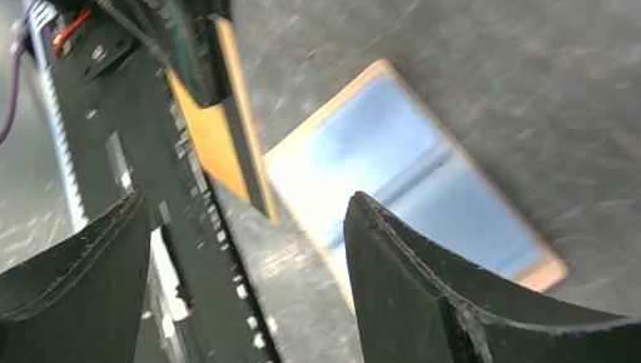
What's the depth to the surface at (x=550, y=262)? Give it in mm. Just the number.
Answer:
291
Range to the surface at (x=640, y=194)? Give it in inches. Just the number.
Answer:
11.2
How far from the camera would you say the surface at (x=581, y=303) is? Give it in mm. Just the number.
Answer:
285
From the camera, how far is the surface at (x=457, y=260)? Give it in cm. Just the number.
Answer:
10.1
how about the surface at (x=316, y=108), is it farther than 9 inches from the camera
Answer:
Yep
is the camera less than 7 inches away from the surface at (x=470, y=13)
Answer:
Nope
